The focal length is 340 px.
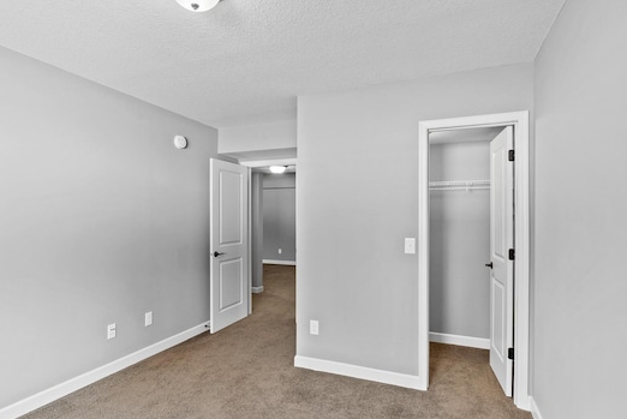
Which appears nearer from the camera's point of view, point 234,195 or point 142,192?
point 142,192

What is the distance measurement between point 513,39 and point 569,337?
1.76 meters

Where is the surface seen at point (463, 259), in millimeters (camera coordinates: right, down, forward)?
(1595, 544, 3720)

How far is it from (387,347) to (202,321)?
2287mm

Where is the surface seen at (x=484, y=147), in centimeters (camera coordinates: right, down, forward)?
(178, -65, 366)

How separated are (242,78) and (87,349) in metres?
2.53

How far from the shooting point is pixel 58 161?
99.3 inches

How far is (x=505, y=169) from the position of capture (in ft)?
8.63

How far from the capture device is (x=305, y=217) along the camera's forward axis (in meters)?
3.07

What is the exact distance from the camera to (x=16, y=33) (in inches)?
80.3

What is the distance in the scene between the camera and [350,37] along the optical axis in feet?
7.07

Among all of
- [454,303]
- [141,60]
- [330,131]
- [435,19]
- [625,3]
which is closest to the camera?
[625,3]

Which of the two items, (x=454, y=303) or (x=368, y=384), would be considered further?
(x=454, y=303)

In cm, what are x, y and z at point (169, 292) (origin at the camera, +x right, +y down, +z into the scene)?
(-151, 87, 353)

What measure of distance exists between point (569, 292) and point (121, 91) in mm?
3553

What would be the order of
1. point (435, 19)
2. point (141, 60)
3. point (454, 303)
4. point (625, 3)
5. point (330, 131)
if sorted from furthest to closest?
point (454, 303)
point (330, 131)
point (141, 60)
point (435, 19)
point (625, 3)

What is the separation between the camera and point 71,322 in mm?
2572

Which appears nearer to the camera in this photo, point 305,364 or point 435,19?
point 435,19

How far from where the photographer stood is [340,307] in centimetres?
295

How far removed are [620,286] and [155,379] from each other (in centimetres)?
307

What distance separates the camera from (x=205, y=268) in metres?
4.10

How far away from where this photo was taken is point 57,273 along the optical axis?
8.13ft

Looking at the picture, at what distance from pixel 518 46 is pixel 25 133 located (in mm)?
3363
